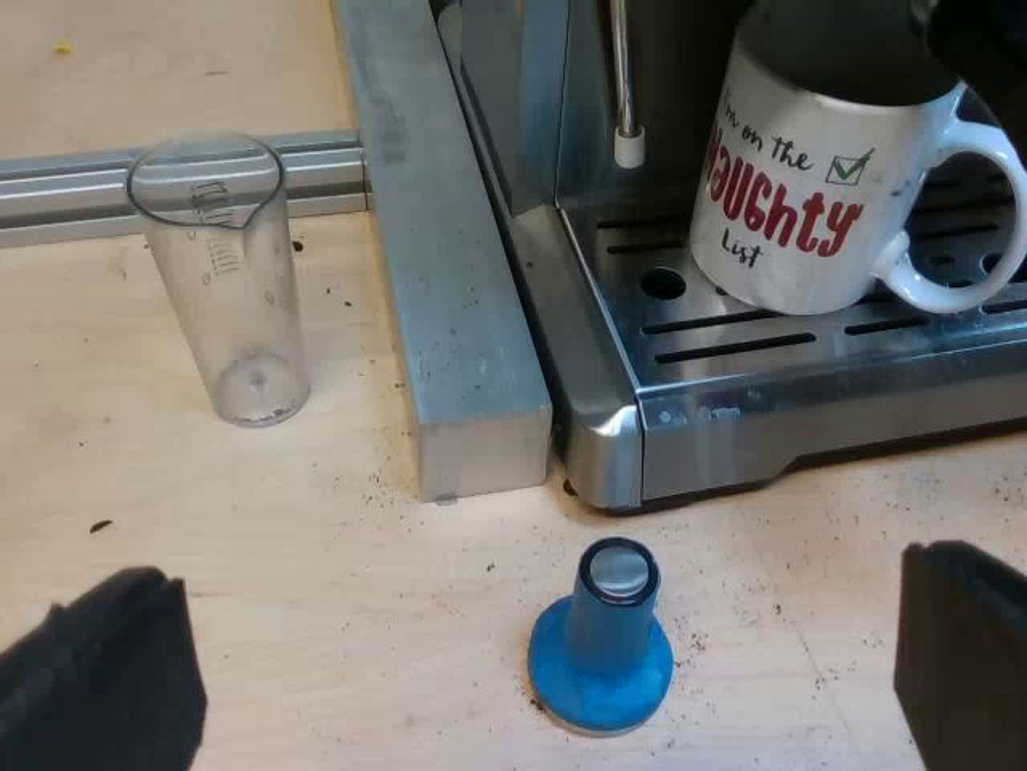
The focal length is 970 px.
Prompt: Which one, the white mug or the metal block located at (434, 257), is not the rightmost of the two?
Response: The metal block

Prompt: If x were measured leftward from the right edge, which of the white mug and the image centre would have the higher x, the object or the centre?
Response: The centre

Prompt: From the camera's view, the blue tamper is on which side of the metal block located at (434, 257): left or right?
Response: Right

